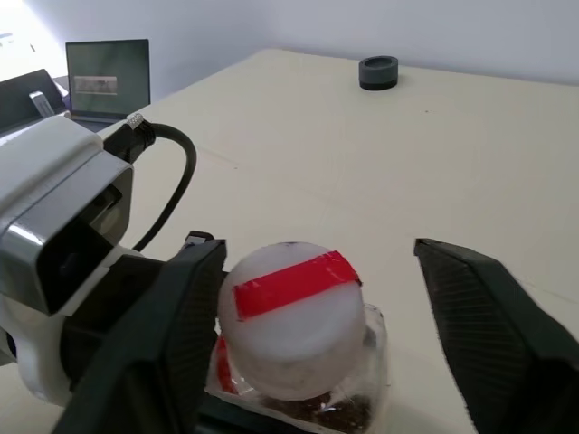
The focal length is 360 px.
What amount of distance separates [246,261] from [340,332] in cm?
3.2

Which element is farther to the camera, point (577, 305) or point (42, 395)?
point (577, 305)

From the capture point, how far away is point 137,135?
140mm

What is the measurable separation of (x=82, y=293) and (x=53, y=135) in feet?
0.19

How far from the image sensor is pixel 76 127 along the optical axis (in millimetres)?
106

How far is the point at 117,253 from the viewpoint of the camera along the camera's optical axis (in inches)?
5.62

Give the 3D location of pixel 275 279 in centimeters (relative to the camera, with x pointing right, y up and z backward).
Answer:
(-0.3, -1.6, -9.5)

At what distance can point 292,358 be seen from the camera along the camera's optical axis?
0.287 ft

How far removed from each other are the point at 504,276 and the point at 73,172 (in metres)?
0.11

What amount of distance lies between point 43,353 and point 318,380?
98 mm

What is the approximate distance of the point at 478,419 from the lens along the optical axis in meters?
0.07

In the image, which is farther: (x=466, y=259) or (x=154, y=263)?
(x=154, y=263)

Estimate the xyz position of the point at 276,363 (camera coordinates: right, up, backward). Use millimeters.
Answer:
(-2, -36, -88)

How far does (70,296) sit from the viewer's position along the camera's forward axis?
0.12 m

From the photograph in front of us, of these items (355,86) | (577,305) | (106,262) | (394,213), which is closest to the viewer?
(106,262)

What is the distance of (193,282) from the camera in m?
0.07

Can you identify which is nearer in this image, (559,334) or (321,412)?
(559,334)

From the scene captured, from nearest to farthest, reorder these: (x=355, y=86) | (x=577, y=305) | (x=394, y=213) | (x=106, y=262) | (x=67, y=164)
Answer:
(x=67, y=164)
(x=106, y=262)
(x=577, y=305)
(x=394, y=213)
(x=355, y=86)

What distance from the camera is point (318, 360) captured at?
9.0 cm

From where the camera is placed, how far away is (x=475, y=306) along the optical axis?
0.236 ft

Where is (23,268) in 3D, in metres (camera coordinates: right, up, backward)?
(-0.067, -0.013, -0.090)

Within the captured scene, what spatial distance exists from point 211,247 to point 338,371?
4.8 cm
